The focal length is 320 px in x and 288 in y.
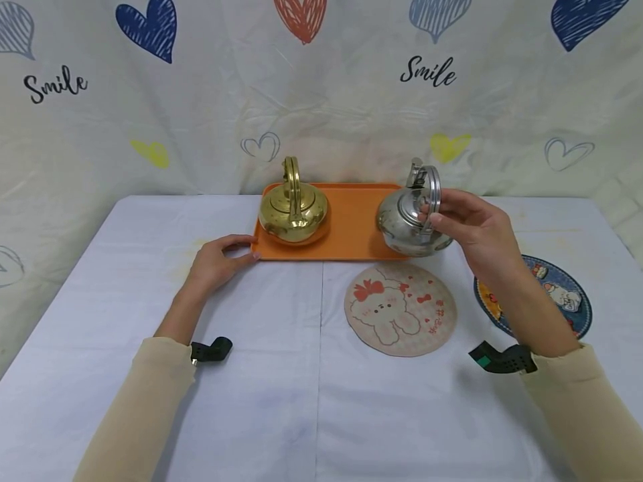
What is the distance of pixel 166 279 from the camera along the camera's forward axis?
0.58 meters

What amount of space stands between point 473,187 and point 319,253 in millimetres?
367

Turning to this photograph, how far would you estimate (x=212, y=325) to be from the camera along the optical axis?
0.51 metres

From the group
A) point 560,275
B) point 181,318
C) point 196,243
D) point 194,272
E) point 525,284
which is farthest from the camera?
point 196,243

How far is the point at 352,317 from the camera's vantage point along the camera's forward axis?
0.50 meters

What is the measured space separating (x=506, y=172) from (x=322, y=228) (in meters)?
0.40

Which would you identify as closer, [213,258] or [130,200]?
[213,258]

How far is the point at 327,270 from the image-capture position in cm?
56.0

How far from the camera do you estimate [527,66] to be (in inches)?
18.20

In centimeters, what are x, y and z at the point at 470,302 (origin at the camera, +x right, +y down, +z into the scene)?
(24.1, 11.0, 50.0)

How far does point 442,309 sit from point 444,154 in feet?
1.11

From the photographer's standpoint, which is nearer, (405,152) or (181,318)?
(181,318)

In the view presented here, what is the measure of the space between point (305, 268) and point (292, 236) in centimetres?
6.7

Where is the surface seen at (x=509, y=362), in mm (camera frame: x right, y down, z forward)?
(208, 149, 342)

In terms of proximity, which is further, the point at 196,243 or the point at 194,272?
the point at 196,243

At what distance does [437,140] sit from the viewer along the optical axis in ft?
1.95

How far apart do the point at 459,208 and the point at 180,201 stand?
0.56 m

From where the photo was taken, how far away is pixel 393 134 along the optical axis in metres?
0.59

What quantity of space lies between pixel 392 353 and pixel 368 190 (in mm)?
361

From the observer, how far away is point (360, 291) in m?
0.53

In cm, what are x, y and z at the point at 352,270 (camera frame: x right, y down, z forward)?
(5.4, 5.9, 55.6)

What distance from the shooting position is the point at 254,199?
2.284ft

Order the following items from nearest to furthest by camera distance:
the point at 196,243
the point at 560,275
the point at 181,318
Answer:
1. the point at 181,318
2. the point at 560,275
3. the point at 196,243
